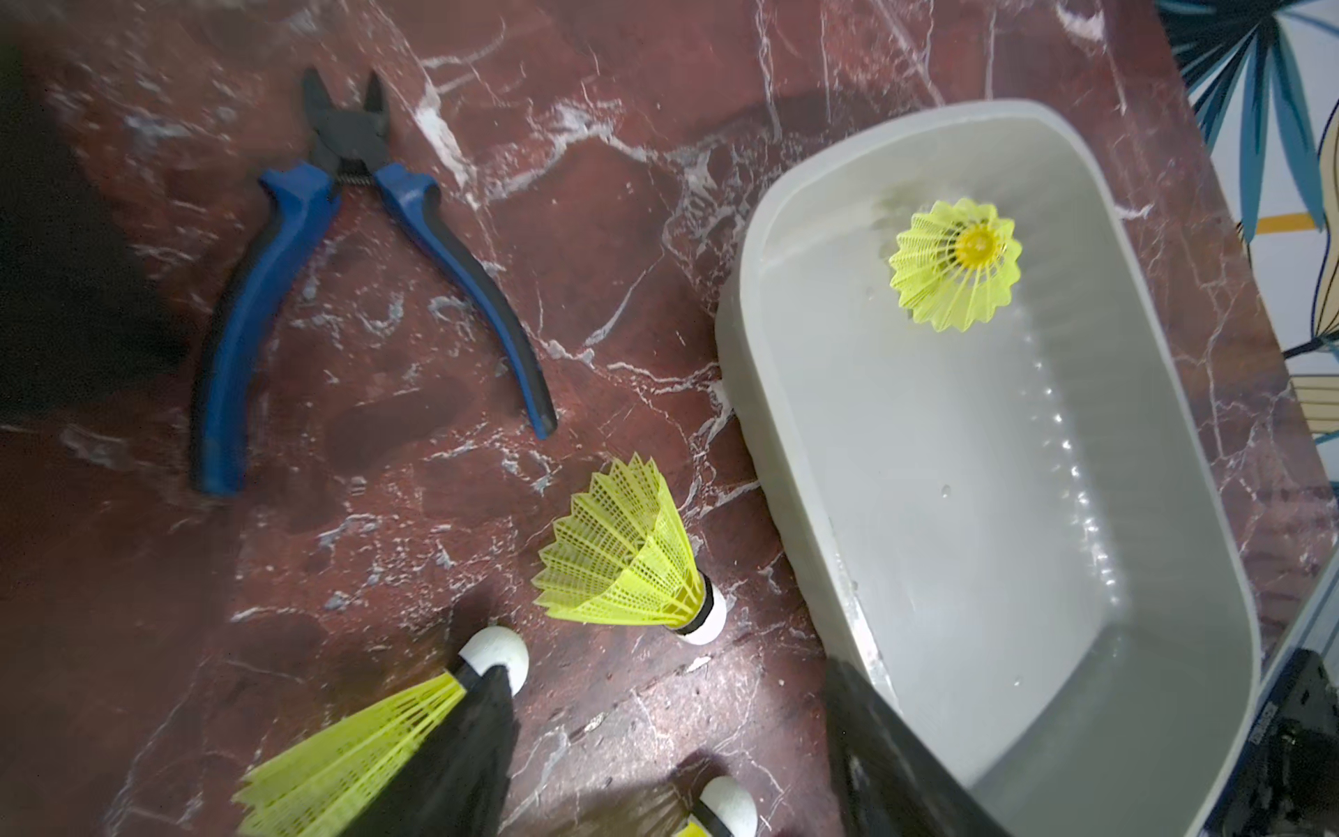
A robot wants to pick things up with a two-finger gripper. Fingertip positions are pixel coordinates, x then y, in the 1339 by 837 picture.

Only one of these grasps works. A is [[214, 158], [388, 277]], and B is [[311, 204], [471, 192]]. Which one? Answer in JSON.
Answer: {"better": "A", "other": "finger_hits_object"}

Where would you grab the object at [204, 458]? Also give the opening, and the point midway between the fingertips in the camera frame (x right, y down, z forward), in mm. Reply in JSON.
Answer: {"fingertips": [[389, 264], [481, 228]], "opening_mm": 38, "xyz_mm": [-94, -65, 190]}

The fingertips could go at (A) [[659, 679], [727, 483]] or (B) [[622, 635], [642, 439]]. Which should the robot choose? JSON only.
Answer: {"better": "B", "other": "blocked"}

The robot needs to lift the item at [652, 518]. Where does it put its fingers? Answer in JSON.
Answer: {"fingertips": [[618, 631], [660, 450]]}

